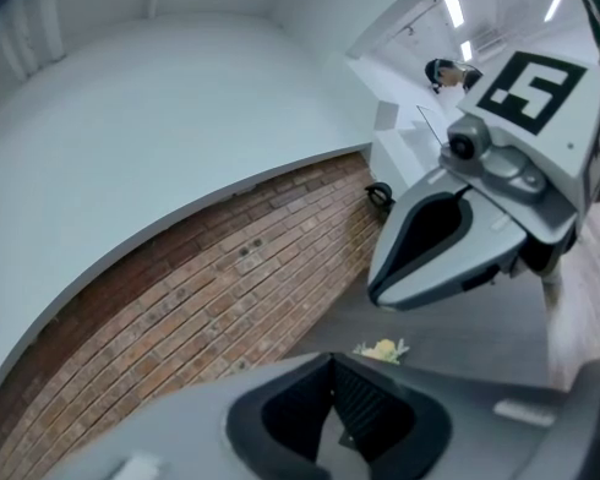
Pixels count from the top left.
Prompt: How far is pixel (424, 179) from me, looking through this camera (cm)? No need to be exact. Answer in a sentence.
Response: Pixel (424, 179) is at a depth of 13 centimetres.

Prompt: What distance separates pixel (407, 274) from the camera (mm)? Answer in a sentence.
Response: Pixel (407, 274) is at a depth of 106 millimetres.

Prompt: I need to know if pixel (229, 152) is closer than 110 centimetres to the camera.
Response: yes

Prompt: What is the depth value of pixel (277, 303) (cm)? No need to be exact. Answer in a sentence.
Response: From where the picture was taken, pixel (277, 303) is about 75 centimetres away.

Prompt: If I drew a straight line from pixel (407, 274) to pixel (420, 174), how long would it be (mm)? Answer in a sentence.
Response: Measured in 3D, the distance from pixel (407, 274) to pixel (420, 174) is 1615 millimetres.

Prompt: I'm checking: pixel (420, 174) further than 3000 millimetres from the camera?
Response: no

